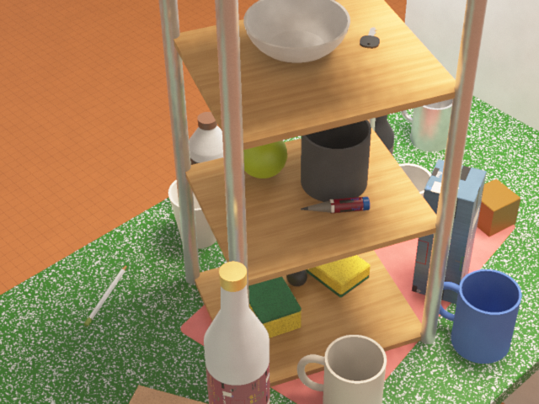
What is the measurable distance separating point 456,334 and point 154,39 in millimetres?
2173

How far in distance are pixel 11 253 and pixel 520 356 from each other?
61.80 inches

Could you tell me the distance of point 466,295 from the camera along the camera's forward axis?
54.21 inches

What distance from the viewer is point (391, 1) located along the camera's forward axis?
3.477m

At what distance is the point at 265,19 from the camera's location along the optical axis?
118.9 centimetres

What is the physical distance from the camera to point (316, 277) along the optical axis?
57.79 inches

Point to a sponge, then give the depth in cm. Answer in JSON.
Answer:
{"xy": [274, 306], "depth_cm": 137.8}

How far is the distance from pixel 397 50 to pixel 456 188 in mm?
180

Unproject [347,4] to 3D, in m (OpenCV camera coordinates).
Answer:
(0.098, -0.248, 1.249)

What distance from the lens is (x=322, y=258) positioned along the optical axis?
1.210 metres

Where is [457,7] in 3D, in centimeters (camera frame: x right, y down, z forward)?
(33.2, -34.4, 175.1)

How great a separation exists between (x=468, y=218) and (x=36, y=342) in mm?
624

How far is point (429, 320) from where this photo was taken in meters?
1.357

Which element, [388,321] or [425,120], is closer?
[388,321]

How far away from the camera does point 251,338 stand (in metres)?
1.127

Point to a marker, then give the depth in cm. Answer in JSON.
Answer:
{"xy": [341, 205], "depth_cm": 125.9}

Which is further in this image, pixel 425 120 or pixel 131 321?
pixel 425 120

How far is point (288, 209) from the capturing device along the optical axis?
1.276 metres

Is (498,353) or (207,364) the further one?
(498,353)
